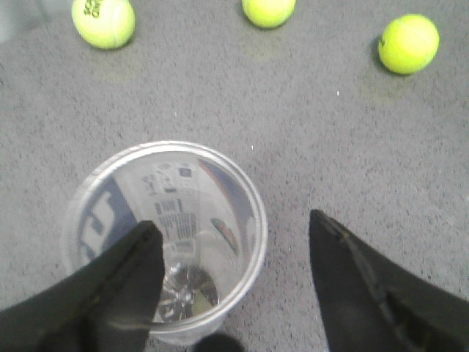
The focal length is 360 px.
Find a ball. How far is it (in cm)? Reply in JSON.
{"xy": [409, 42], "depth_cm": 41.5}
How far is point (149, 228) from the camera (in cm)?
11.0
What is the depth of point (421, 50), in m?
0.417
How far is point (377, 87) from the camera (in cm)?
44.7
